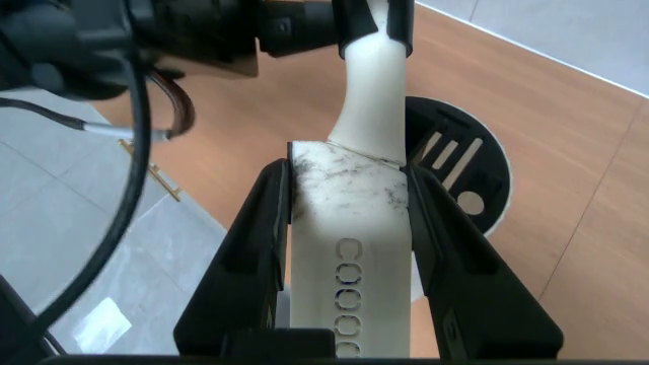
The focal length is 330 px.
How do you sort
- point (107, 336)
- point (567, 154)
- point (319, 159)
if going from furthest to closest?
point (107, 336)
point (567, 154)
point (319, 159)

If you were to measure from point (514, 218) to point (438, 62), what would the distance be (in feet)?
1.021

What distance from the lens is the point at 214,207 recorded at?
457mm

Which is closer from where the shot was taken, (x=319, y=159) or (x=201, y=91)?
(x=319, y=159)

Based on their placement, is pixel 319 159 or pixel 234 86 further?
pixel 234 86

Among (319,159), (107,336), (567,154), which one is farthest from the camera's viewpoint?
(107,336)

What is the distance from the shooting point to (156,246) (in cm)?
130.1

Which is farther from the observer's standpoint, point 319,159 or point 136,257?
point 136,257

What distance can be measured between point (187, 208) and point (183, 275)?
0.267m

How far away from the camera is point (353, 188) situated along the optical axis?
0.145m

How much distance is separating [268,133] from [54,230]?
1166 millimetres

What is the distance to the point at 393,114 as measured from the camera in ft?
0.545

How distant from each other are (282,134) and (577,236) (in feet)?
1.375

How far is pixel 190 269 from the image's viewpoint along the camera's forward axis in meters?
1.244

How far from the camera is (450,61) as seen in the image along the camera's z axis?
0.592m

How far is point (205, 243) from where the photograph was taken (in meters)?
1.281

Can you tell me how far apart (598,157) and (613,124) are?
0.072 m

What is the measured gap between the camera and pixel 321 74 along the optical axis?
23.30 inches

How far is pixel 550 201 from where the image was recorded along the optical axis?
43.6 cm

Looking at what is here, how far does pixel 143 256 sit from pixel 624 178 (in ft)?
4.676

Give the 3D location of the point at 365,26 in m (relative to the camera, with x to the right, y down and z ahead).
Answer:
(0.021, -0.077, 0.165)

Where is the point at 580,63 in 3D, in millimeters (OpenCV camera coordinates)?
(420, -193, 541)

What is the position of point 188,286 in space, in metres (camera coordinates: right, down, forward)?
(-0.495, 0.385, 1.215)
